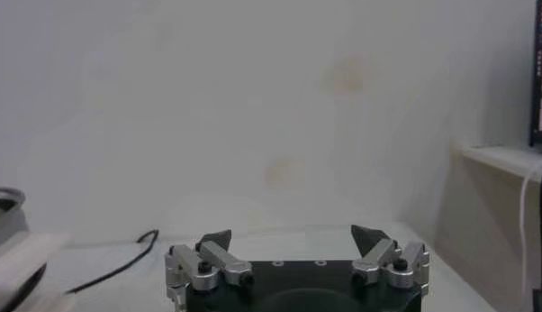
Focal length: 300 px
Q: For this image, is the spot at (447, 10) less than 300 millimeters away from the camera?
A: No
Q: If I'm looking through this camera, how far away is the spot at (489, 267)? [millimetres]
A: Around 696 millimeters
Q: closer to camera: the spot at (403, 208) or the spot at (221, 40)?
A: The spot at (221, 40)
